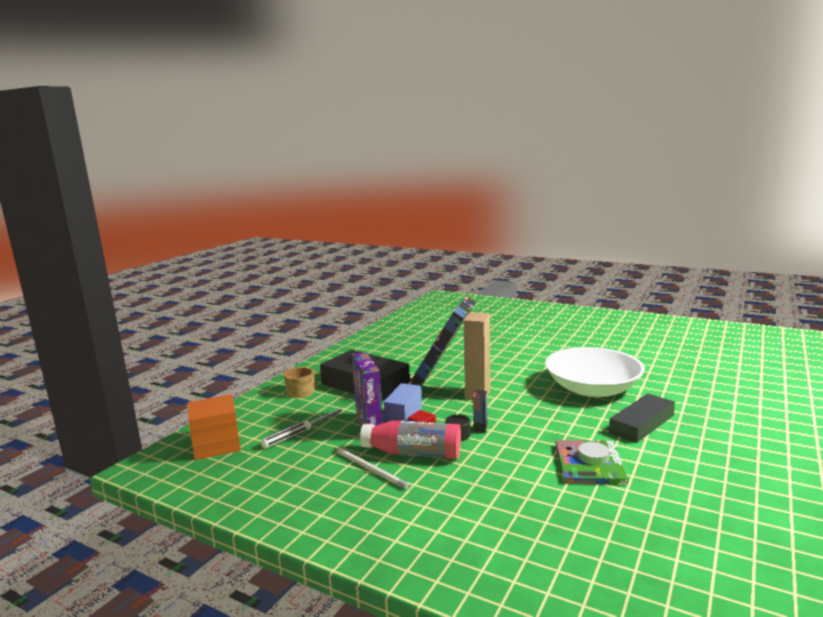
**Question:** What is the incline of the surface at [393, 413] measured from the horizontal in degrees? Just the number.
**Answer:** 90

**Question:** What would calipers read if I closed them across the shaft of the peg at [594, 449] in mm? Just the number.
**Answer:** 37

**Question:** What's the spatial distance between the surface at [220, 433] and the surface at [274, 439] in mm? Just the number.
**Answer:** 74

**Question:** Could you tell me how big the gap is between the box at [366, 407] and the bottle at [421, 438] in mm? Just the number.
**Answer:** 14

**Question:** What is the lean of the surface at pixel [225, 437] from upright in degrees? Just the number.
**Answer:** 0

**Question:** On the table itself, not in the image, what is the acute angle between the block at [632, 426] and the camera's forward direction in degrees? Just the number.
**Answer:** 48

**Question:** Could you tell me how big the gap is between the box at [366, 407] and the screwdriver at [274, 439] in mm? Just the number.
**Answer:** 22

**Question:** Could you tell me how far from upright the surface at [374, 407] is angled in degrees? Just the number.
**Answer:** 0

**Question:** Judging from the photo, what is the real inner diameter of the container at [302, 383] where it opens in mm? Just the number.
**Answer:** 43

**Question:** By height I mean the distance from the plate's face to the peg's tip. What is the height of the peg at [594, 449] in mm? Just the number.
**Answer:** 11

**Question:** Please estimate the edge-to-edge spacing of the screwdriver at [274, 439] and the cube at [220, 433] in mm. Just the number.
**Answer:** 28

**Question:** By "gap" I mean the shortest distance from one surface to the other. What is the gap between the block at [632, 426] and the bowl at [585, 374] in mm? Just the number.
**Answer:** 25

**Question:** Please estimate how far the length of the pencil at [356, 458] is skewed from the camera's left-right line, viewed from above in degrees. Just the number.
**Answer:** 44

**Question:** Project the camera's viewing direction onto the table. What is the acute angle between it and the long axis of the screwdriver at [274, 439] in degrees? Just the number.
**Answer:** 46

